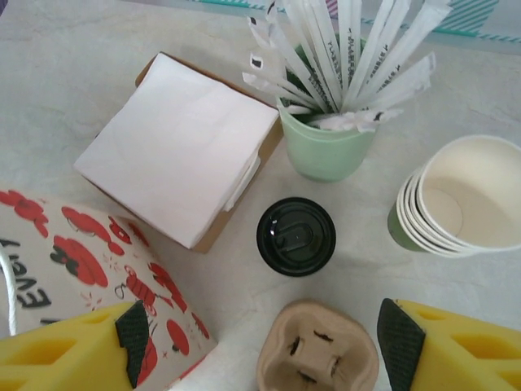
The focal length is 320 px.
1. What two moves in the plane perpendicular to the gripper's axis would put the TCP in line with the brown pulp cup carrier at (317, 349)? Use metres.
0.063 right; 0.223 down
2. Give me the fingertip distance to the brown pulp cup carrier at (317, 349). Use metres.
0.284
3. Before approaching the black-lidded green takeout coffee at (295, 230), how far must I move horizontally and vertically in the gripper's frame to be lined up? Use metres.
0.043 right; 0.129 down
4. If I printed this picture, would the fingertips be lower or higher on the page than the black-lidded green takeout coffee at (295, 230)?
lower
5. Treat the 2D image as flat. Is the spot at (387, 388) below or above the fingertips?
below
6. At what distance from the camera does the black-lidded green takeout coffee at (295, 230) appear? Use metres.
0.376
